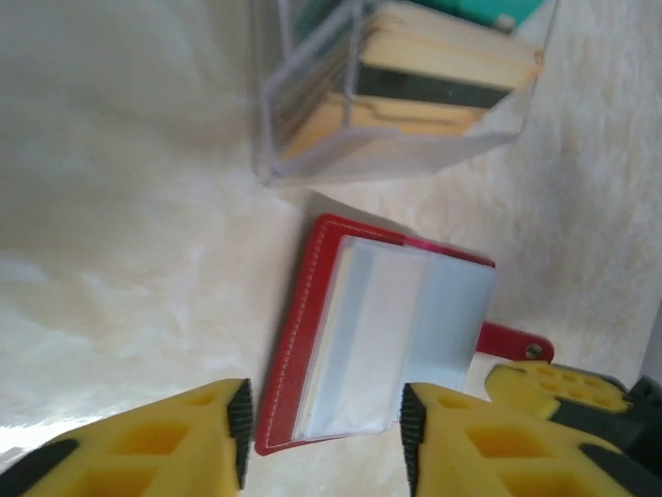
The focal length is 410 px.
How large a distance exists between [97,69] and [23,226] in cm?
4.7

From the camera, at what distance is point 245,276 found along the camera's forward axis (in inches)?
6.09

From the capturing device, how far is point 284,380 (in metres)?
0.168

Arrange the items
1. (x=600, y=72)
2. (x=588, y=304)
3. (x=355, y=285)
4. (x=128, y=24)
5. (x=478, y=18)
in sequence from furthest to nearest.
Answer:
(x=588, y=304), (x=600, y=72), (x=355, y=285), (x=478, y=18), (x=128, y=24)

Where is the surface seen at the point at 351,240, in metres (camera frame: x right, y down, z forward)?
(0.012, -0.005, 0.175)

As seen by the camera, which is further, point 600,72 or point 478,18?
point 600,72

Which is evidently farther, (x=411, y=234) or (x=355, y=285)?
(x=411, y=234)

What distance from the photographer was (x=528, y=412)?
206mm

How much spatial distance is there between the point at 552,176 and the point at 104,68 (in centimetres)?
30.4

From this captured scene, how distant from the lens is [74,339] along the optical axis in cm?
12.2

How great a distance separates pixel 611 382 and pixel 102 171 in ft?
0.874

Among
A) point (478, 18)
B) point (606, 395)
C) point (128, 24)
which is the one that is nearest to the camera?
point (128, 24)

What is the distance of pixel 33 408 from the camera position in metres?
0.118

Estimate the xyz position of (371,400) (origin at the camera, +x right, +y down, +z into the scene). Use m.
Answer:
(0.024, 0.075, 0.206)

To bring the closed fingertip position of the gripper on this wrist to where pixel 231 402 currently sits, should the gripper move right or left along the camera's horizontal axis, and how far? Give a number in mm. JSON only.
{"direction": "left", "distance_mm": 19}

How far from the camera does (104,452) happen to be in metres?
0.061

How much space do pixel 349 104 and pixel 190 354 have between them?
102 millimetres

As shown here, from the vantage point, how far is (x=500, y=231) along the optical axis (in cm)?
27.0

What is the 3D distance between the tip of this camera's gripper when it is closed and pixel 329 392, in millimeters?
97

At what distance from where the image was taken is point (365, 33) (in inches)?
4.10

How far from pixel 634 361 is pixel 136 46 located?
74.4 centimetres

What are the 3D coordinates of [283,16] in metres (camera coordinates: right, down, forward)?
(-0.014, -0.081, 0.138)

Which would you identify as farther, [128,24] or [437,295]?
[437,295]

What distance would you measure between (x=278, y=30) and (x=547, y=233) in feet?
0.880

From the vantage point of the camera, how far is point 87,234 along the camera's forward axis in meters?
0.118

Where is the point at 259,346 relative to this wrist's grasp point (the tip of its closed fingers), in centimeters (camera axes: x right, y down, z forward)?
(-2.7, 0.4, 7.1)

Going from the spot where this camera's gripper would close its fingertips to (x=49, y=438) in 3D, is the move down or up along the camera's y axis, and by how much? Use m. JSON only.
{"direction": "down", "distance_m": 0.022}
